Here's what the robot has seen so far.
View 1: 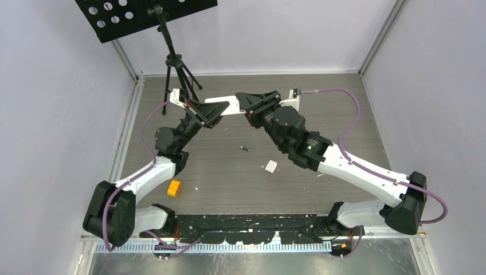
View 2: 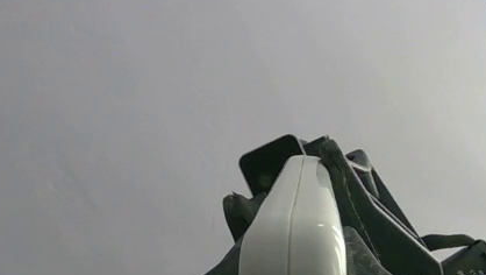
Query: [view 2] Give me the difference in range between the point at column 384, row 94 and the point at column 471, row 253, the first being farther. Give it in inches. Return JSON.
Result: {"result_in": 22}
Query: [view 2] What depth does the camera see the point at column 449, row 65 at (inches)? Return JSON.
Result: {"result_in": 33}
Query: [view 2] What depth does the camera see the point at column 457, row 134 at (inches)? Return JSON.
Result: {"result_in": 33}
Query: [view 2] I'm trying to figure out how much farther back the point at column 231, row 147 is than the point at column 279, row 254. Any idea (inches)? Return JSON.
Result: {"result_in": 29}
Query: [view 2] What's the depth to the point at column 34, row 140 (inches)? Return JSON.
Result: {"result_in": 30}
